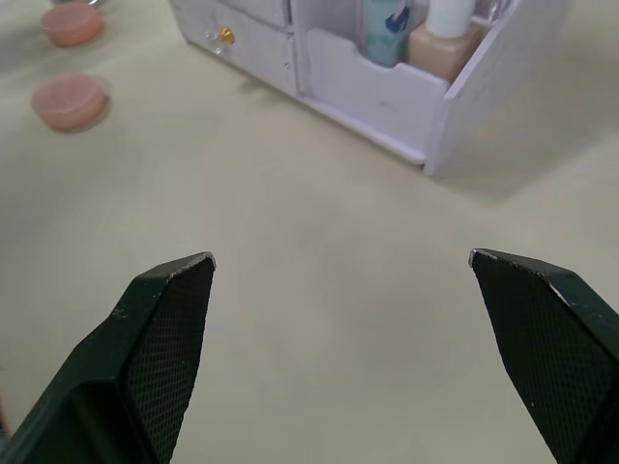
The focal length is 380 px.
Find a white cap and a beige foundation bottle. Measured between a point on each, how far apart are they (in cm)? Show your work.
White cap: pixel (448, 21), depth: about 20.1 cm
Beige foundation bottle: pixel (443, 43), depth: about 20.8 cm
Offset in the image plane: about 0.9 cm
Depth offset = 20.8 - 20.1 = 0.7 cm
Total distance = sqrt(offset in the image plane^2 + depth offset^2) = sqrt(0.9^2 + 0.7^2) = 1.1 cm
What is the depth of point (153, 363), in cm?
6.4
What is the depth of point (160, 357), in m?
0.066
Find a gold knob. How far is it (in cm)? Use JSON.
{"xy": [226, 36], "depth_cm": 30.0}
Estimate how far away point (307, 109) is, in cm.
29.4
